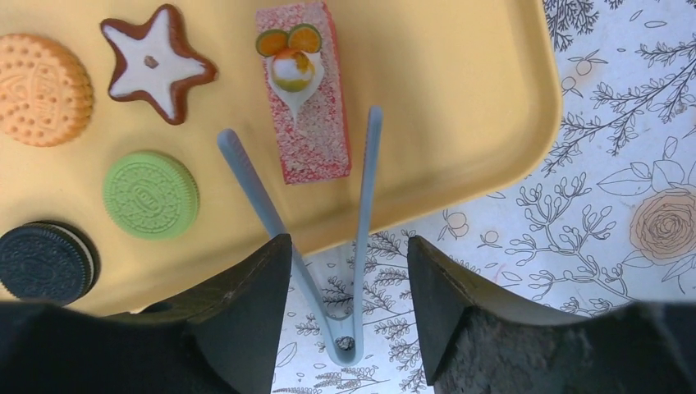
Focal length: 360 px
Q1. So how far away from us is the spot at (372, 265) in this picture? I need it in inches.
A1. ~7.4 in

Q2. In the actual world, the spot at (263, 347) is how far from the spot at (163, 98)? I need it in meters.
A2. ~0.118 m

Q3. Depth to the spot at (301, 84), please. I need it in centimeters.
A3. ~12.0 cm

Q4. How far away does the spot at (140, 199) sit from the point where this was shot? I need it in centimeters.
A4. ~17.1 cm

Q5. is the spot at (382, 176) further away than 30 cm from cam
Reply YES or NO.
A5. NO

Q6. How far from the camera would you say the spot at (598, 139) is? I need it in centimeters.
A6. ~16.8 cm

